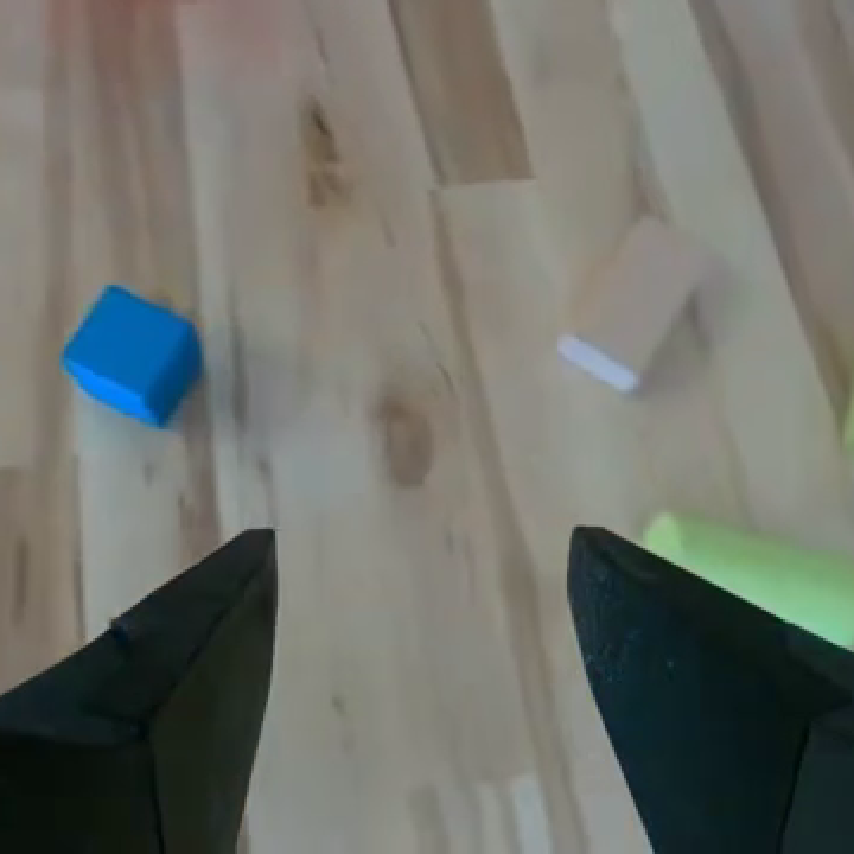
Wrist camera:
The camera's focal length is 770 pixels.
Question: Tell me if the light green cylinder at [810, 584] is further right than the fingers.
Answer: yes

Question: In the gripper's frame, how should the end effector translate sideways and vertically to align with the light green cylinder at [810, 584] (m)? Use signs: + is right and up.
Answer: (0.126, -0.068)

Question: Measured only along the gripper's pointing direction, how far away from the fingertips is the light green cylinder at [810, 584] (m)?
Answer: 0.108

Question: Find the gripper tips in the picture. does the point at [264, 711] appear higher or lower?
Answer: lower

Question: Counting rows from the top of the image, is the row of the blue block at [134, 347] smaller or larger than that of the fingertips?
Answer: smaller

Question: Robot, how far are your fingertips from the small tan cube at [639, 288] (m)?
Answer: 0.199

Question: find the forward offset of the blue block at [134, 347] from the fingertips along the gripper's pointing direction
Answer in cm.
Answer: 13.5

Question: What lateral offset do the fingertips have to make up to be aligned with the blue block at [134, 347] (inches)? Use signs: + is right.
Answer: -3.2

